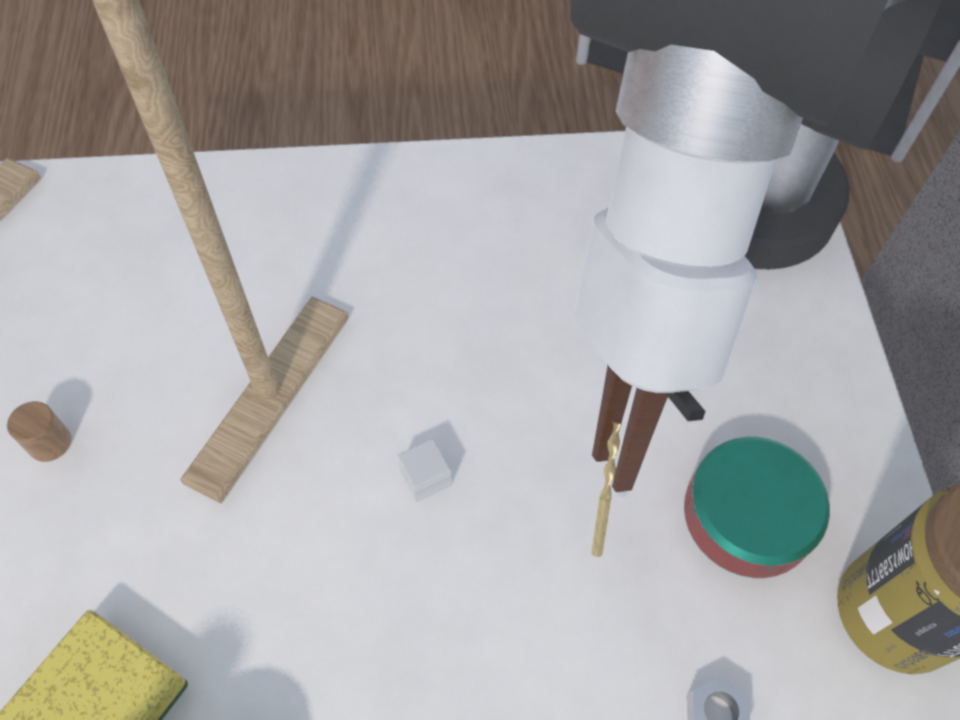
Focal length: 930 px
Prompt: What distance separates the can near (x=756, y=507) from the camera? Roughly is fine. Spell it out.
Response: fifty-seven centimetres

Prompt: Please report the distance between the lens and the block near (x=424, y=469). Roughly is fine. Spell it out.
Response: fifty-nine centimetres

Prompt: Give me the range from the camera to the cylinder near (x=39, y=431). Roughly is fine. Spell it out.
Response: fifty-nine centimetres

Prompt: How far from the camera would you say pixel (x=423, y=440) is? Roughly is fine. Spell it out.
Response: sixty-three centimetres

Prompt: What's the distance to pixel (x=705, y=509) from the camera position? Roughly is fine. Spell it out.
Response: fifty-seven centimetres

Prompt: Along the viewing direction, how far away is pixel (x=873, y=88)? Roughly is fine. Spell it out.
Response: fifty-five centimetres

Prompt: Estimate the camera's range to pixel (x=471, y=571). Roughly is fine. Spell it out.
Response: fifty-nine centimetres

